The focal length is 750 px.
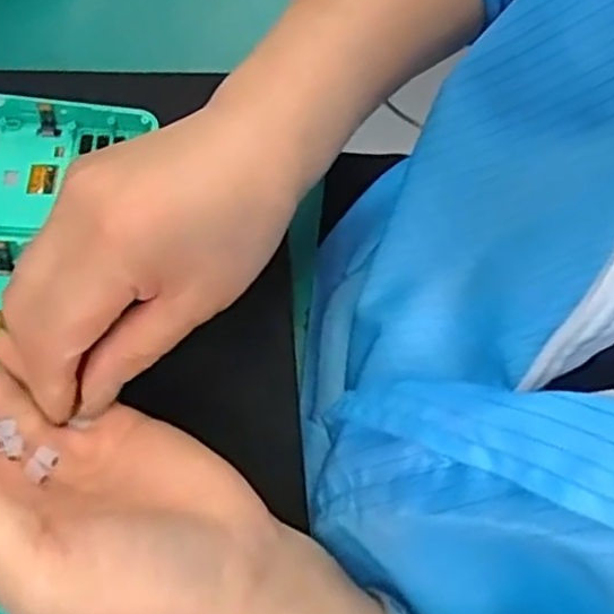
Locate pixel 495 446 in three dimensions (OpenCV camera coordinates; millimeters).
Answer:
(43, 30, 189)

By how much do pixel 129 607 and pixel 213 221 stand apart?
0.114 metres

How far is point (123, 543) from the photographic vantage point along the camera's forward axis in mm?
224

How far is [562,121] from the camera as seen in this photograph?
0.854ft

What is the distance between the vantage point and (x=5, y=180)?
1.146 feet

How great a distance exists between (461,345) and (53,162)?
0.216m

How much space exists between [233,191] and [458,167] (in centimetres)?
9.1

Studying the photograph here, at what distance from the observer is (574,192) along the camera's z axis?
248mm

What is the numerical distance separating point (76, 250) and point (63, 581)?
93mm

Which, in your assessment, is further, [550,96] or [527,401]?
[550,96]

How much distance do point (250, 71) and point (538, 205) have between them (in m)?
0.116

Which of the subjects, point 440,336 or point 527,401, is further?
point 440,336

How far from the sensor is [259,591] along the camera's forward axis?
0.239 m

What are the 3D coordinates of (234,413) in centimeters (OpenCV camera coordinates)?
(-3.3, 4.4, 34.0)

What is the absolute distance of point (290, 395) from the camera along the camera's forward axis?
1.138 ft

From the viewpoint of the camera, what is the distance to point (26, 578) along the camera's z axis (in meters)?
0.212

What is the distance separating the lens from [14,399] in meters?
0.268

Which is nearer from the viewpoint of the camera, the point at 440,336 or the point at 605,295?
the point at 605,295

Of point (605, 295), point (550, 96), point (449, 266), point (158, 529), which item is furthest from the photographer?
point (449, 266)

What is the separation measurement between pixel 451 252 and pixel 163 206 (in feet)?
0.369

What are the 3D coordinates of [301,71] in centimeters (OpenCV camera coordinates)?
(-0.2, -8.9, 27.1)

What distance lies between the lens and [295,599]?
24.4 centimetres

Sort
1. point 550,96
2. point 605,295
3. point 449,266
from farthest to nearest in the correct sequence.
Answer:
point 449,266 > point 550,96 > point 605,295
